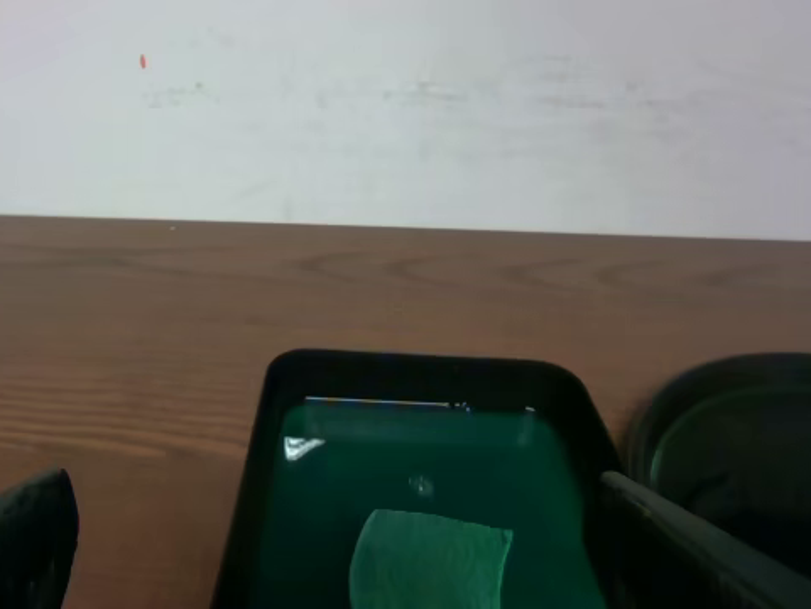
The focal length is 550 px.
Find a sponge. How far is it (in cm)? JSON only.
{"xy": [426, 564], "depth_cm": 23.3}
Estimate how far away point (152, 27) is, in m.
0.518
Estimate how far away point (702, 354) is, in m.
0.414
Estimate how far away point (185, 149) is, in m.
0.578
